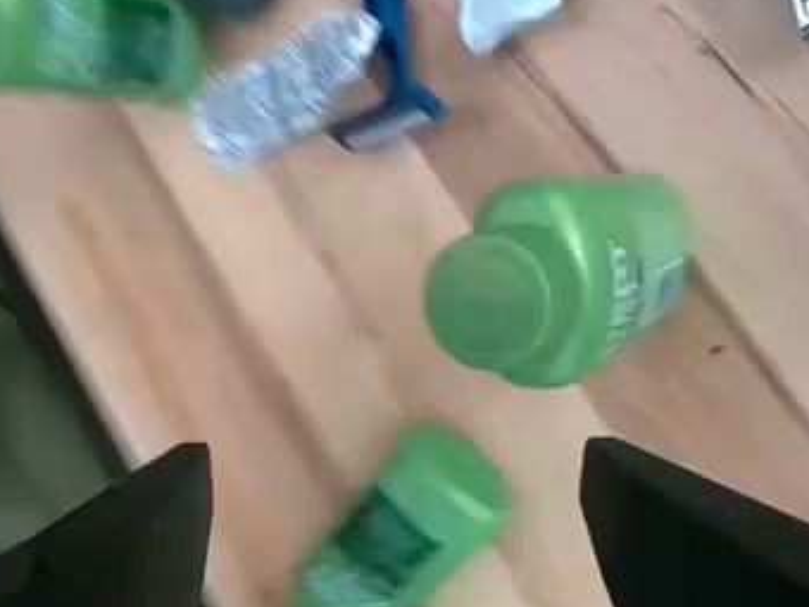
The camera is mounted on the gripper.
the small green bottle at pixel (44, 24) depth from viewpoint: 0.208 m
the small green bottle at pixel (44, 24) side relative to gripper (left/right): Left
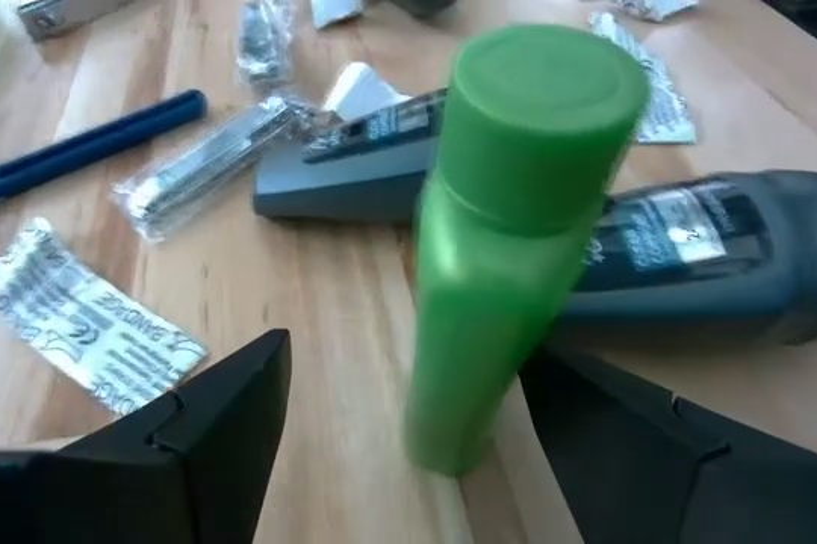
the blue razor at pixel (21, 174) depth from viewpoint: 0.188 m
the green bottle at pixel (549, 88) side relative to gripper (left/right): Right
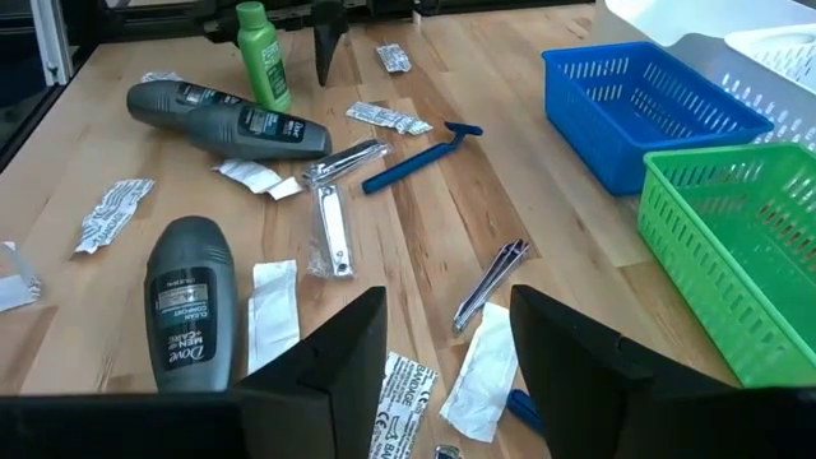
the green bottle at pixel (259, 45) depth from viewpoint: 0.351 m
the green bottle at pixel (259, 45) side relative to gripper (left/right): Left
